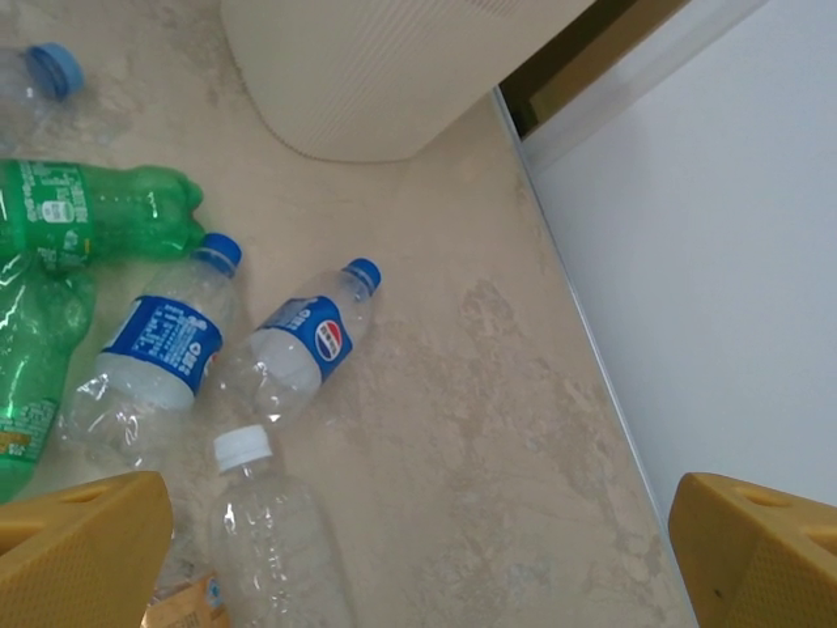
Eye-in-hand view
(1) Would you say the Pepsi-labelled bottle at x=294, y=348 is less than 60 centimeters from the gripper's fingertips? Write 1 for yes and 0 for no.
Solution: 1
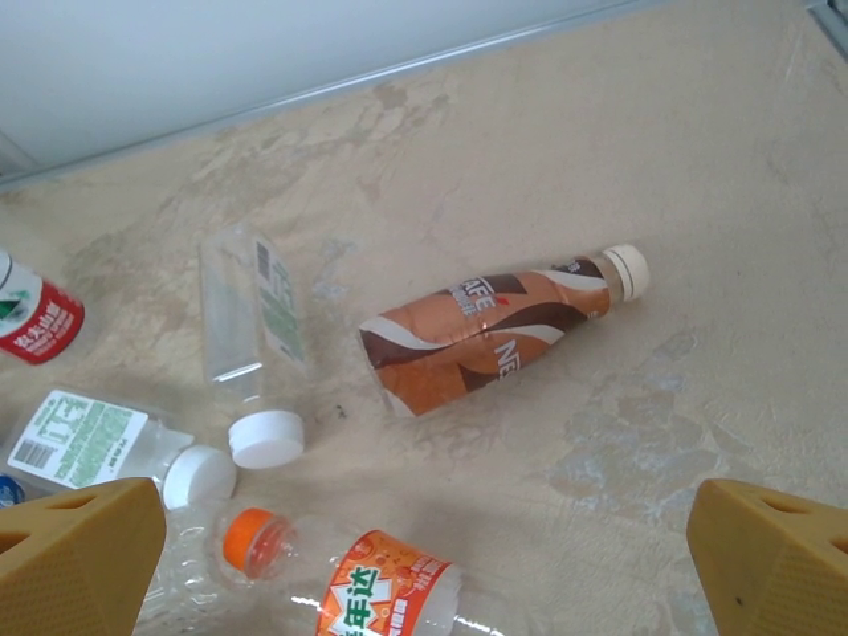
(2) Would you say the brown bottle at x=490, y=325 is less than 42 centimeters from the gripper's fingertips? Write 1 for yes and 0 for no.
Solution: 1
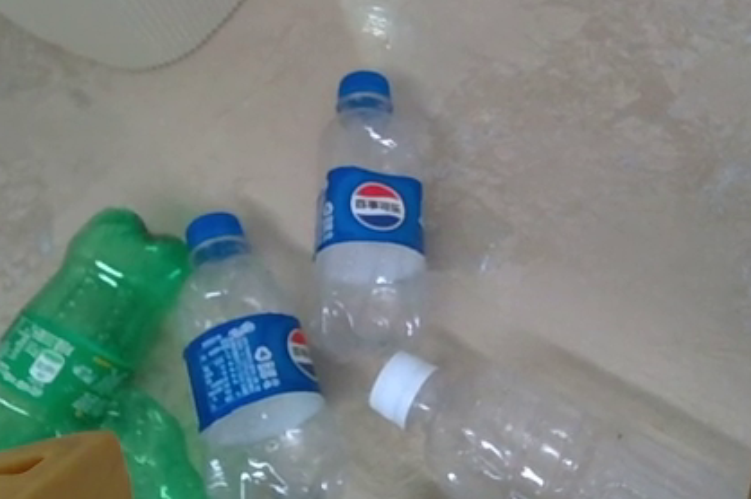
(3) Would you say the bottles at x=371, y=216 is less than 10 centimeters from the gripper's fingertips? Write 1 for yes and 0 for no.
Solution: 0
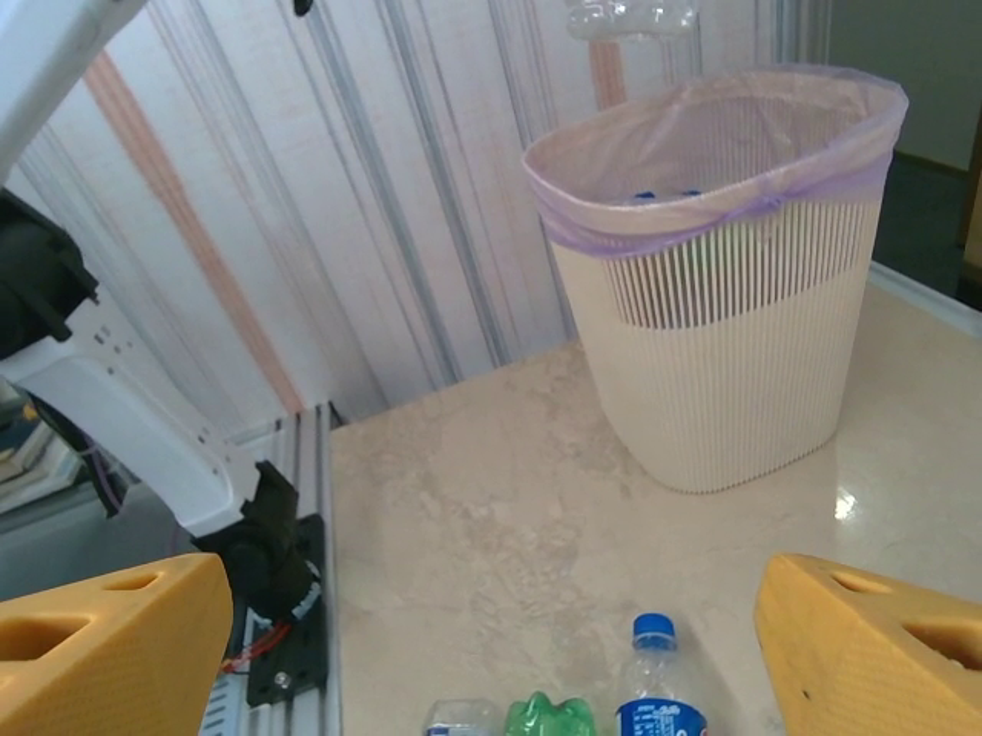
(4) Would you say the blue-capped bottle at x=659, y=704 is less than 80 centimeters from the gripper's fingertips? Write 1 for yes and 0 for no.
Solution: 1
